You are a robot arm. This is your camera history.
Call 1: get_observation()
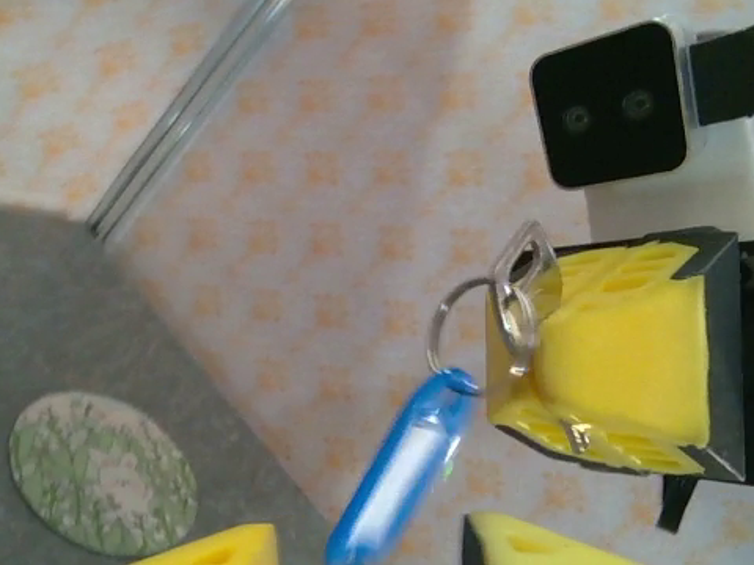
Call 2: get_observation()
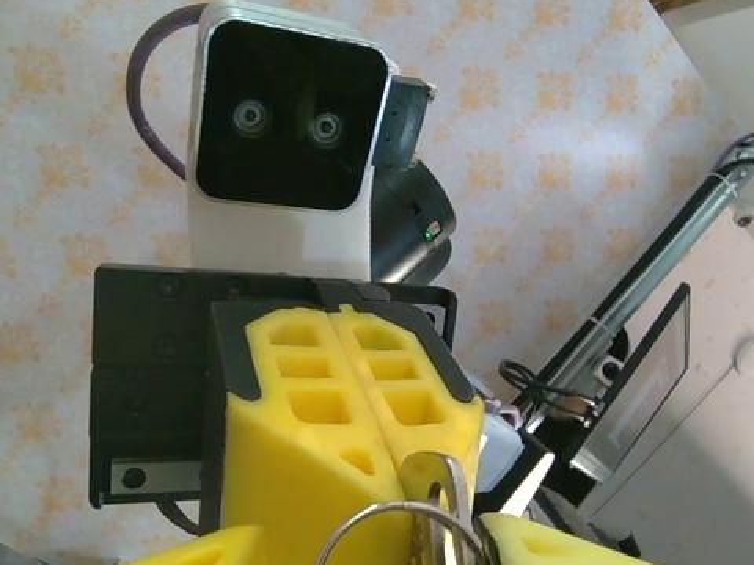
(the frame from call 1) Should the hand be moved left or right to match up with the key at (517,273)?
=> right
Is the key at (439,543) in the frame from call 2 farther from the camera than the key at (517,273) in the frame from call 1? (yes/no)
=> No.
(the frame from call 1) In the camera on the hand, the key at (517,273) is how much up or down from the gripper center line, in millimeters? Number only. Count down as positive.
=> -27
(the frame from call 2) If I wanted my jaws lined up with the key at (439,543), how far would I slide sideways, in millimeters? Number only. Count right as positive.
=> 8
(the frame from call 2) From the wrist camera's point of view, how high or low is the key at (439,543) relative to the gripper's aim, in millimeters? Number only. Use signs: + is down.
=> -8
